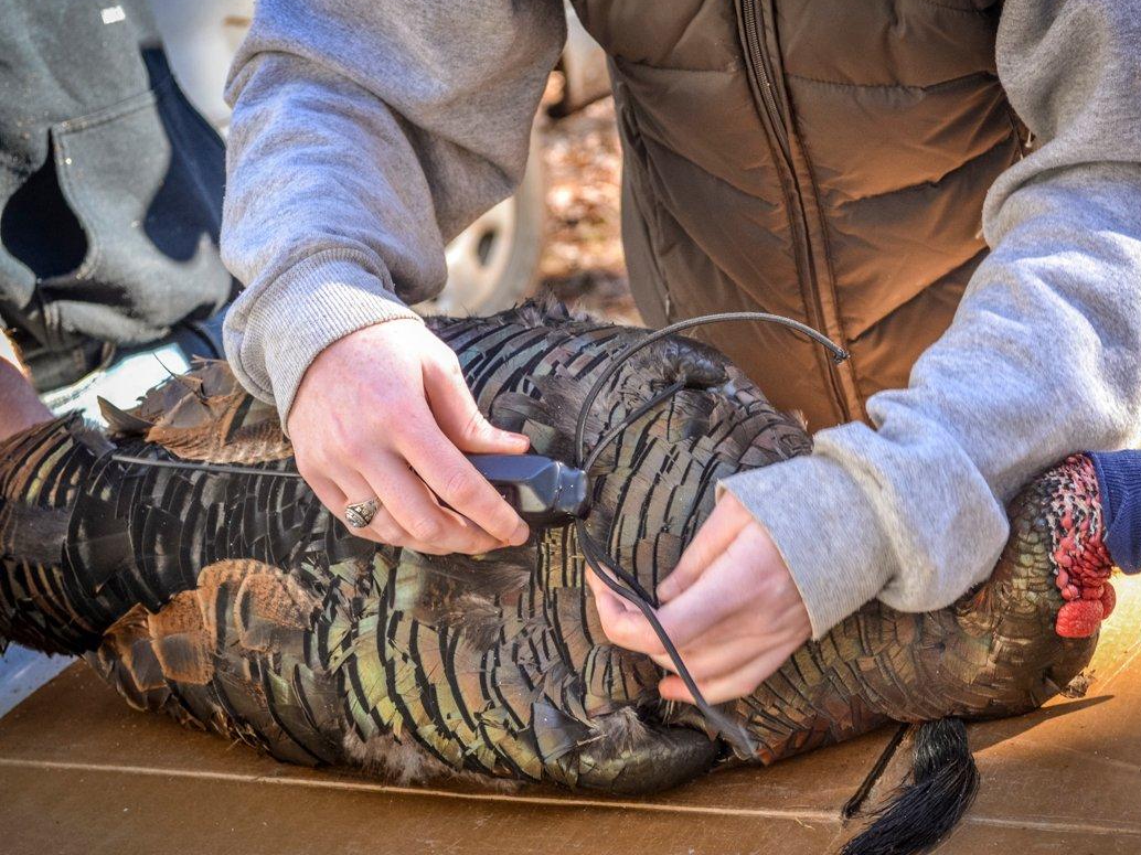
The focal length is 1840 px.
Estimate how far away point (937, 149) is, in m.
1.148
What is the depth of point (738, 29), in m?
1.098
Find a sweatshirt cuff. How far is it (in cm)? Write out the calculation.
Pixel: (302, 322)
Edge pixels: (233, 369), (375, 273)
Size in the image = sqrt((375 - 233)^2 + (369 - 273)^2) = 171 px
Real size ≈ 9.0 cm
Distance from the camera = focal length * real size / size in the image = 1840 * 9.0 / 171 = 96.8 cm
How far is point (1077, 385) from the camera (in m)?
0.906
